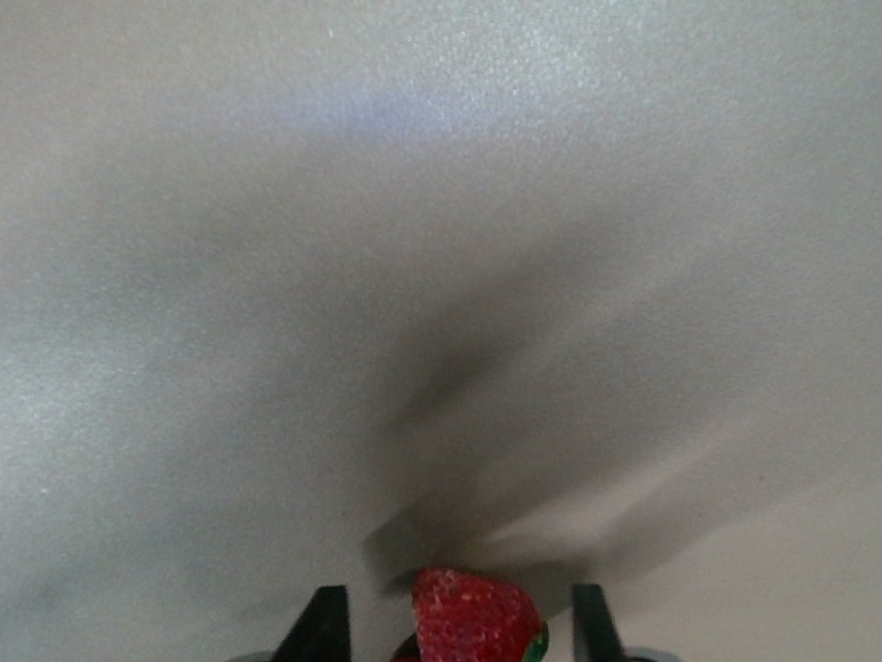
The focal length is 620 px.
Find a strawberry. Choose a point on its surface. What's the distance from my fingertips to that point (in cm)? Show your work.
Where the fingertips would meet: pixel (460, 611), depth ≈ 16.4 cm
Strawberry: pixel (481, 630), depth ≈ 14.8 cm
Ahead = object depth − fingertip depth = 14.8 − 16.4 = -1.6 cm
Right of the fingertips ≈ 0.6 cm
Down from the fingertips ≈ -0.1 cm
Straight-line distance = √(ahead² + right² + down²) = √((-1.6)² + 0.6² + (-0.1)²) = 1.7 cm
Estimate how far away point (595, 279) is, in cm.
14.1
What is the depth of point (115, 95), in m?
0.12
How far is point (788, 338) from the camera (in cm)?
14.9
